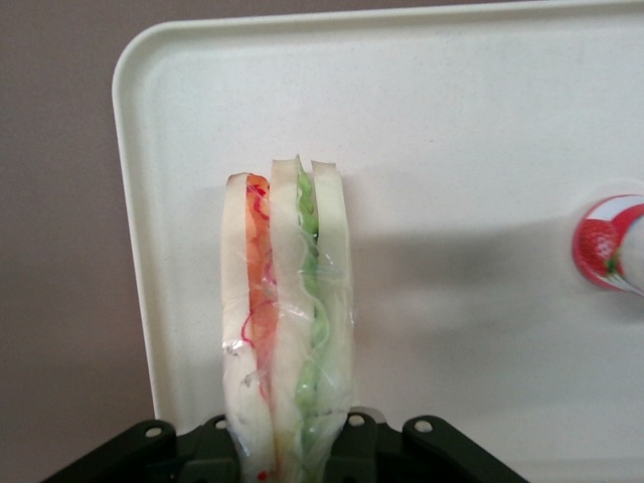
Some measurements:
Q1. closest to cam between the sandwich near x=287, y=322 and the spot at pixel x=24, y=22?
A1. sandwich near x=287, y=322

Q2. Can you tell how far the spot at pixel x=19, y=70 is from the camera in mm?
A2. 197

Q3. Let me know the depth of the cream tray near x=483, y=121. Report lengths in mm.
A3. 198

Q4. What is the distance between the camera and the spot at pixel x=101, y=134 in mm?
A4. 202

Q5. How far into the scene is the spot at pixel x=599, y=153, counting from the camera in mm?
A5. 201

